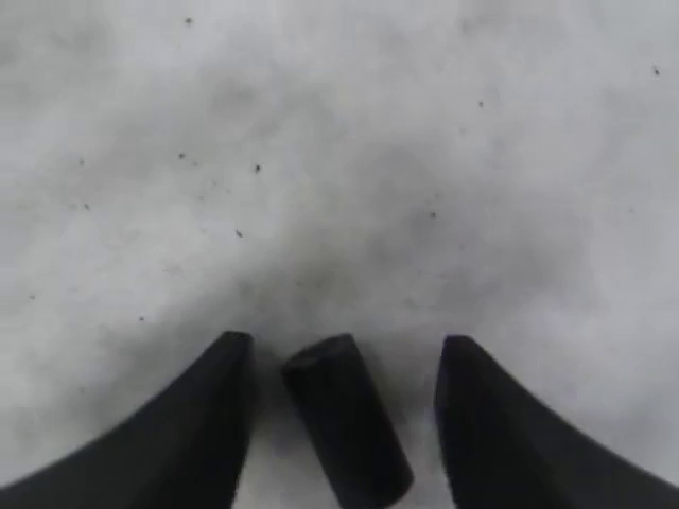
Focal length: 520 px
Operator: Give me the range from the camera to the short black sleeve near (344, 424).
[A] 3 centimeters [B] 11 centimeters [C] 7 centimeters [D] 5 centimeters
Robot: B
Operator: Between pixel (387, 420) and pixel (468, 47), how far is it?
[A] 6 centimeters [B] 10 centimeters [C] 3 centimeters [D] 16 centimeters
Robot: B
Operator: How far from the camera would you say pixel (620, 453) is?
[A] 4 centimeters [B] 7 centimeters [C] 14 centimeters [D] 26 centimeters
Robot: C
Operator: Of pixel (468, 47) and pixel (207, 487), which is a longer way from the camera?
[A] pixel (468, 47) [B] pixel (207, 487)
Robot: A
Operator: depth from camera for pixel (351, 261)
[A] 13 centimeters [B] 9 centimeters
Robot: A
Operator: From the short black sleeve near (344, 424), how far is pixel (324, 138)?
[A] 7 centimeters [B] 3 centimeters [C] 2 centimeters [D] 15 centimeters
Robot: A
